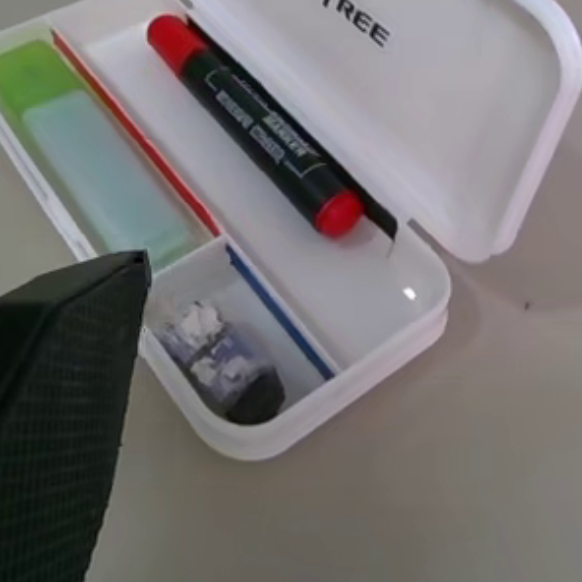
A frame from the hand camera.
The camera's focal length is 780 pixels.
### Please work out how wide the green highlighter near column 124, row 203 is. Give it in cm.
About 2.6 cm.

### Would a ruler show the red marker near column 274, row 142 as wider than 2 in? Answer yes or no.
no

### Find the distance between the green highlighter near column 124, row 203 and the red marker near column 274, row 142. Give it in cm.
Approximately 5.4 cm.

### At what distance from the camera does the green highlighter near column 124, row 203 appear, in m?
It's 0.261 m away.

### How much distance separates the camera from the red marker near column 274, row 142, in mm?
I'd say 268 mm.

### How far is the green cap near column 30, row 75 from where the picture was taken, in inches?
Looks like 11.3 in.

